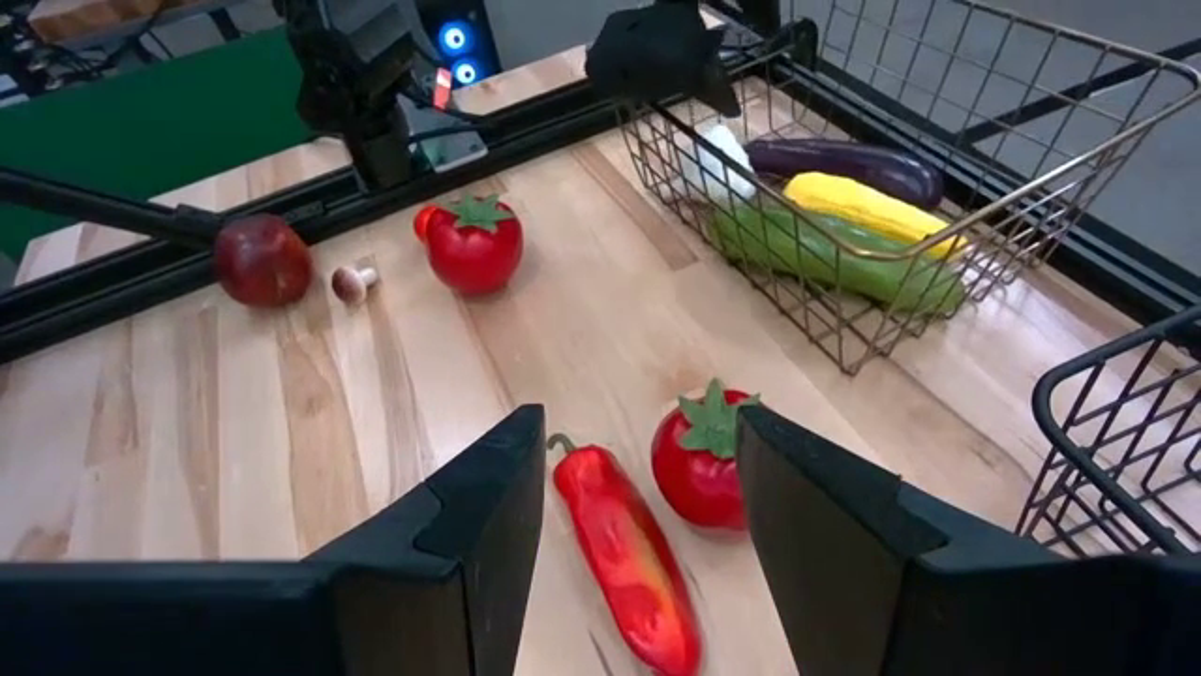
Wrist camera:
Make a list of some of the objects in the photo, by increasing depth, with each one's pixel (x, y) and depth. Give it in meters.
- red tomato: [695, 472], 0.274 m
- red chili pepper: [620, 537], 0.283 m
- wire basket: [1121, 419], 0.318 m
- green cucumber: [779, 241], 0.394 m
- yellow corn: [843, 198], 0.405 m
- red tomato: [473, 245], 0.414 m
- purple eggplant: [899, 175], 0.417 m
- dark red apple: [259, 260], 0.447 m
- small mushroom: [349, 284], 0.459 m

